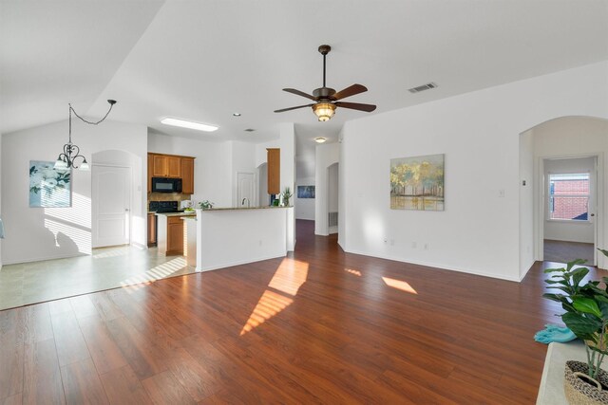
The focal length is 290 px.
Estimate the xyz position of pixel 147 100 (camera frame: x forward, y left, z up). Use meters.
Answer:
(5.05, 2.75, 1.81)

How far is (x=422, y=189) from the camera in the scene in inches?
212

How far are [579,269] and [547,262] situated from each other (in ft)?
18.7

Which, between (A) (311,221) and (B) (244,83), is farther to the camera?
(A) (311,221)

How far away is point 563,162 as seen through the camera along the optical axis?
843 centimetres

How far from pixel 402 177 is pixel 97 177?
7.01 m

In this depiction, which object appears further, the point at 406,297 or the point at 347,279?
the point at 347,279

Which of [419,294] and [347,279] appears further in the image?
[347,279]

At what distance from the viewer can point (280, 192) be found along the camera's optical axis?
686 cm

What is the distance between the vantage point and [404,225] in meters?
5.66

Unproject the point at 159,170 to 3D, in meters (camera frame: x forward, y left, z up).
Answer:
(7.52, 3.80, 0.85)

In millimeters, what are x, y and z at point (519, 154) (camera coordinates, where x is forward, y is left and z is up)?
(4348, -3266, 735)

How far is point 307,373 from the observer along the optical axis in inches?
84.8

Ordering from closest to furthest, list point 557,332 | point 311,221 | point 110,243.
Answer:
point 557,332
point 110,243
point 311,221

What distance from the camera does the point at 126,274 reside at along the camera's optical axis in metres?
4.75

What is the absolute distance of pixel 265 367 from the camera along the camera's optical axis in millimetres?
2219

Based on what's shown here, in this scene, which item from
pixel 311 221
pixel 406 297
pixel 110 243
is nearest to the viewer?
pixel 406 297

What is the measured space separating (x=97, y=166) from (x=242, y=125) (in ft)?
11.8

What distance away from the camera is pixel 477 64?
3793 mm

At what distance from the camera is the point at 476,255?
4.76m

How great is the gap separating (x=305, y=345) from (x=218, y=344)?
2.56 feet

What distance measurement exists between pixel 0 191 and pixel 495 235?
8651mm

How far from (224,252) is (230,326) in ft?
8.24
